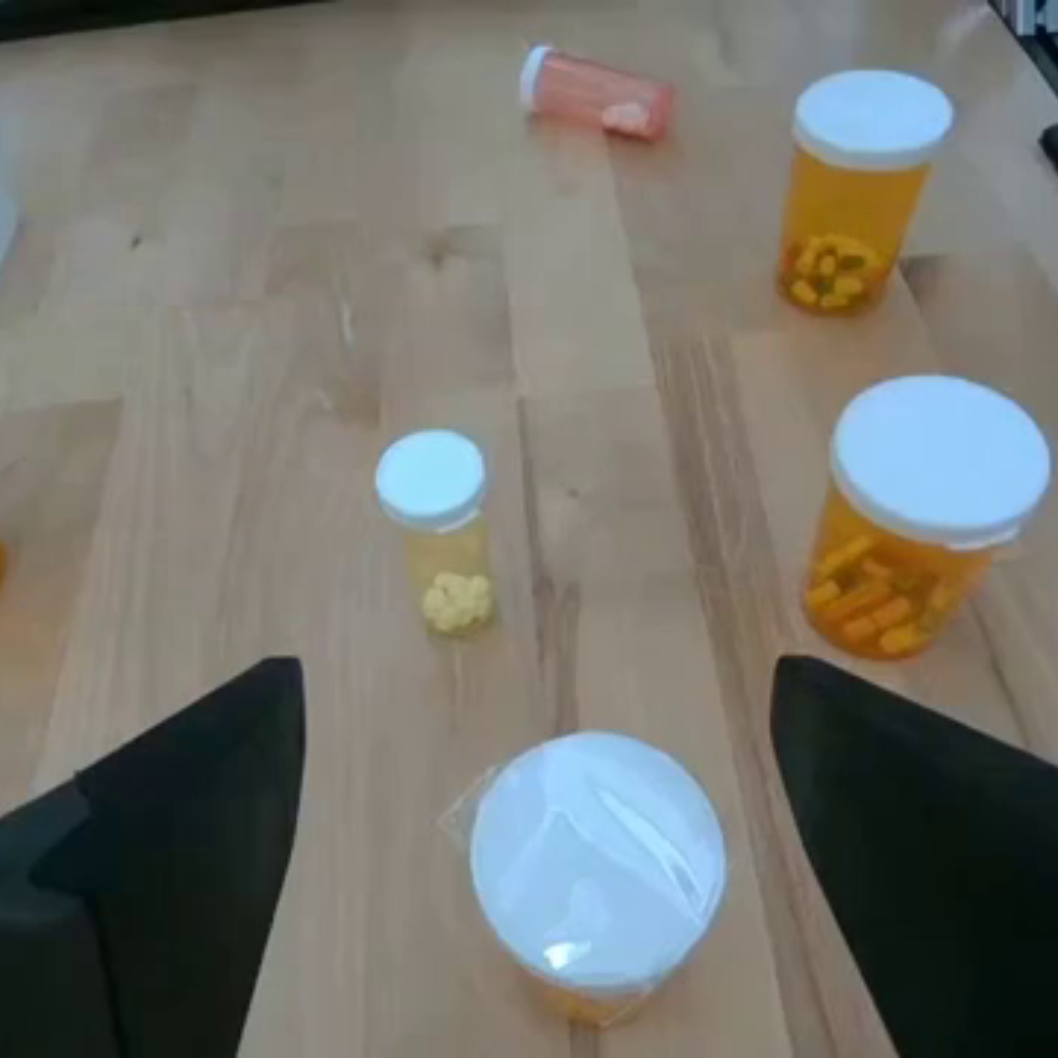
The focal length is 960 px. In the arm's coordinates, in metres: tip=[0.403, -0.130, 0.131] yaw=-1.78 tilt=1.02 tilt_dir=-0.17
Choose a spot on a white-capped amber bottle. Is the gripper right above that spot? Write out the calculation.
White-capped amber bottle: at (598, 877)
Spot straight below the gripper: (548, 897)
Error right in the image ≈ 0.009 m
Error up in the image ≈ 0.003 m
Image right, in the arm's axes = (cos(yaw), sin(yaw)) = (cos(-1.78), sin(-1.78)) = (-0.208, -0.978)
Image up, in the arm's axes = (-sin(yaw), cos(yaw)) = (0.978, -0.208)
Move = error right × image right + error up × image up = 0.009 × (-0.208, -0.978) + 0.003 × (0.978, -0.208) = (0.001, -0.009) m
New position = tip + move = (0.403, -0.130) + (0.001, -0.009) = (0.404, -0.139) m
Length of the move = √(0.001² + (-0.009)²) = 0.009 m
Lined up (within 0.02 m)? 0.009 < 0.02, so yes
